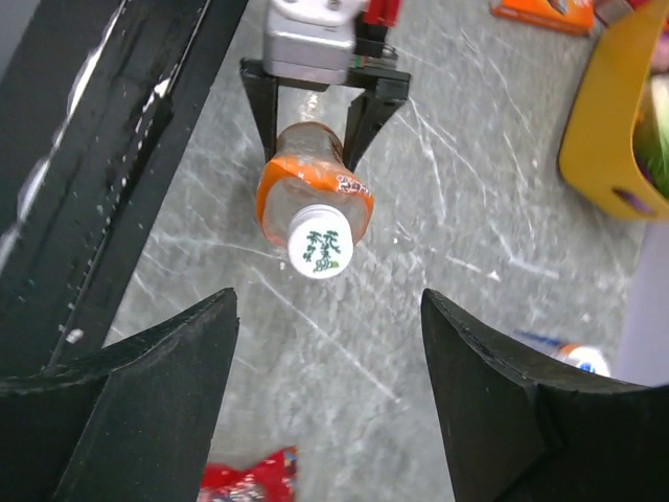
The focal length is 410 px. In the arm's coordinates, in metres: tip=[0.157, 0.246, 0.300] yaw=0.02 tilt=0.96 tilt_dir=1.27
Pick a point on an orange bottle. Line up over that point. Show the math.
Orange bottle: pixel (315, 208)
Spot straight below the gripper: (223, 272)
Offset right in the picture ≈ 0.009 m
Offset up in the picture ≈ 0.038 m
Picture right, in the arm's axes = (cos(yaw), sin(yaw)) = (cos(0.02), sin(0.02)) = (1.000, 0.020)
Picture up, in the arm's axes = (-sin(yaw), cos(yaw)) = (-0.020, 1.000)
Move = offset right · picture right + offset up · picture up = 0.009 · (1.000, 0.020) + 0.038 · (-0.020, 1.000) = (0.008, 0.038) m
Goal = tip + move = (0.157, 0.246) + (0.008, 0.038) = (0.165, 0.284) m
Distance to move = √(0.008² + 0.038²) = 0.039 m
Lined up to begin with (within 0.02 m)? 0.039 ≥ 0.02, so no
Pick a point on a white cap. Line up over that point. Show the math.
White cap: pixel (319, 230)
Spot straight below the gripper: (223, 272)
Offset right in the picture ≈ 0.007 m
Offset up in the picture ≈ 0.027 m
Picture right, in the arm's axes = (cos(yaw), sin(yaw)) = (cos(0.02), sin(0.02)) = (1.000, 0.020)
Picture up, in the arm's axes = (-sin(yaw), cos(yaw)) = (-0.020, 1.000)
Move = offset right · picture right + offset up · picture up = 0.007 · (1.000, 0.020) + 0.027 · (-0.020, 1.000) = (0.006, 0.027) m
Goal = tip + move = (0.157, 0.246) + (0.006, 0.027) = (0.163, 0.273) m
Distance to move = √(0.006² + 0.027²) = 0.028 m
Lined up to begin with (within 0.02 m)? 0.028 ≥ 0.02, so no
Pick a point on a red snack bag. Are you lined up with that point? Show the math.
Red snack bag: pixel (268, 481)
Spot straight below the gripper: (223, 272)
Offset right in the picture ≈ 0.041 m
Offset up in the picture ≈ -0.213 m
Picture right, in the arm's axes = (cos(yaw), sin(yaw)) = (cos(0.02), sin(0.02)) = (1.000, 0.020)
Picture up, in the arm's axes = (-sin(yaw), cos(yaw)) = (-0.020, 1.000)
Move = offset right · picture right + offset up · picture up = 0.041 · (1.000, 0.020) + (-0.213) · (-0.020, 1.000) = (0.045, -0.212) m
Goal = tip + move = (0.157, 0.246) + (0.045, -0.212) = (0.202, 0.034) m
Distance to move = √(0.045² + (-0.212)²) = 0.217 m
Lined up (within 0.02 m)? 0.217 ≥ 0.02, so no
